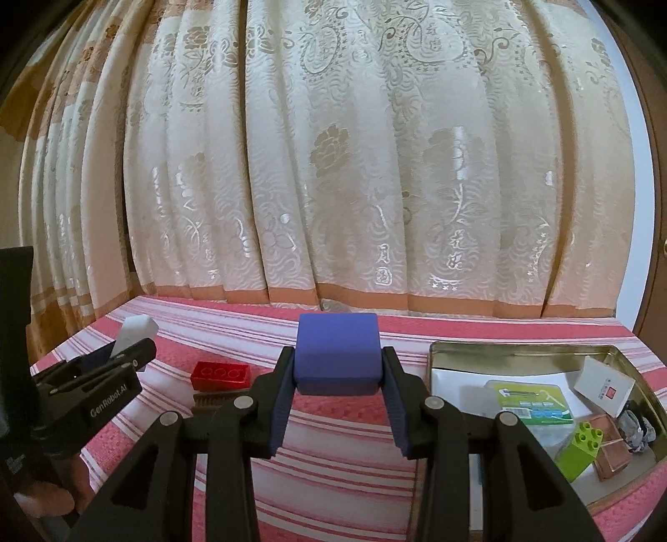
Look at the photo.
Tell me which of the red toy brick near <220, 374> and the adapter near <134, 334> is more distant from the lens.
red toy brick
Tell me which of the purple block near <337, 352> and the point at <337, 500> is more distant from the lens.
point at <337, 500>
Tell me which of the point at <470, 134> and the metal tin near <492, 347> is more distant from the lens.
point at <470, 134>
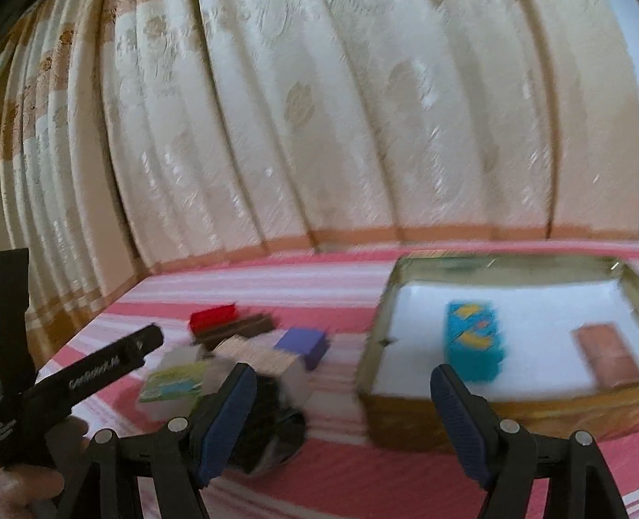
Tell me which of the teal block near <475, 341> and the point at <359, 480> is more distant from the lens.
teal block near <475, 341>
Tell me which of the point at <343, 470> and the open tin near <514, 412> is more distant from the lens.
point at <343, 470>
Tell me which of the point at <112, 237> and the point at <554, 247> is more distant from the lens.
point at <112, 237>
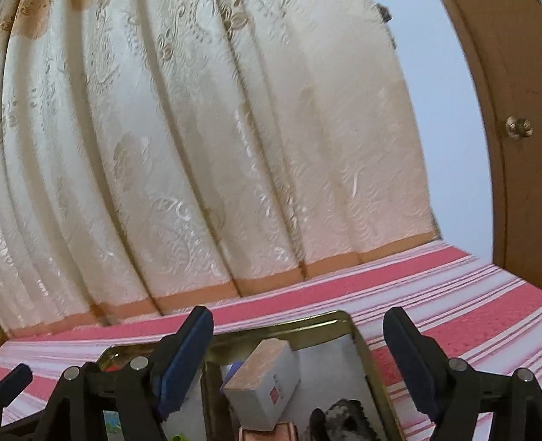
Tell me which of the point at <488, 294> and the brown comb near <216, 406> is more distant from the lens.
point at <488, 294>
Tell me which of the tray near <354, 329> and the point at <390, 128> is more distant from the lens.
point at <390, 128>
Tell me which of the white box near <265, 385> and the point at <434, 173> is more distant from the lens.
point at <434, 173>
